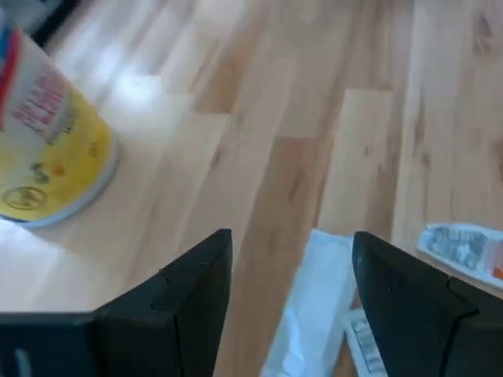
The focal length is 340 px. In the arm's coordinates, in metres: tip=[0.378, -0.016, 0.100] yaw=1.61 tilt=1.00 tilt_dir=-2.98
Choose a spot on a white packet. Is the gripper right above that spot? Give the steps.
White packet: pixel (309, 304)
Going straight down, the gripper lands at: (319, 326)
Offset right in the picture ≈ -0.004 m
Offset up in the picture ≈ 0.011 m
Picture right, in the arm's axes = (cos(yaw), sin(yaw)) = (cos(1.61), sin(1.61)) = (-0.039, 0.999)
Picture up, in the arm's axes = (-sin(yaw), cos(yaw)) = (-0.999, -0.039)
Move = offset right * picture right + offset up * picture up = -0.004 * (-0.039, 0.999) + 0.011 * (-0.999, -0.039) = (-0.011, -0.004) m
Target = tip + move = (0.378, -0.016) + (-0.011, -0.004) = (0.367, -0.020) m
Length of the move = sqrt((-0.011)^2 + (-0.004)^2) = 0.012 m
Lined up (within 0.02 m)? 0.012 < 0.02, so yes
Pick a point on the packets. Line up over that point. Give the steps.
Packets: pixel (484, 257)
Going straight down, the gripper lands at: (319, 326)
Offset right in the picture ≈ 0.091 m
Offset up in the picture ≈ 0.028 m
Picture right, in the arm's axes = (cos(yaw), sin(yaw)) = (cos(1.61), sin(1.61)) = (-0.039, 0.999)
Picture up, in the arm's axes = (-sin(yaw), cos(yaw)) = (-0.999, -0.039)
Move = offset right * picture right + offset up * picture up = 0.091 * (-0.039, 0.999) + 0.028 * (-0.999, -0.039) = (-0.032, 0.090) m
Target = tip + move = (0.378, -0.016) + (-0.032, 0.090) = (0.346, 0.074) m
Length of the move = sqrt((-0.032)^2 + 0.090^2) = 0.096 m
Already lined up (within 0.02 m)? 0.096 >= 0.02, so no
